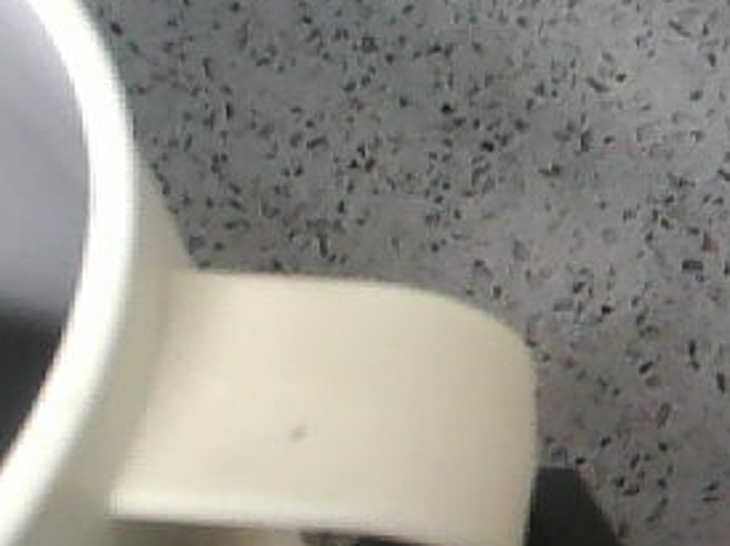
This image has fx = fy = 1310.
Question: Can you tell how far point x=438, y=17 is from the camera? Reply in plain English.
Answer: The z-distance from the camera to point x=438, y=17 is 21.6cm.

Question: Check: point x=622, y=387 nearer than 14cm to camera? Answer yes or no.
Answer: no

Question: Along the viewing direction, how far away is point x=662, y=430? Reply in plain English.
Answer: The estimated depth of point x=662, y=430 from the camera is 18.7cm.

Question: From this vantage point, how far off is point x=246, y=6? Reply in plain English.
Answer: Point x=246, y=6 appears at a camera distance of 22.2cm.

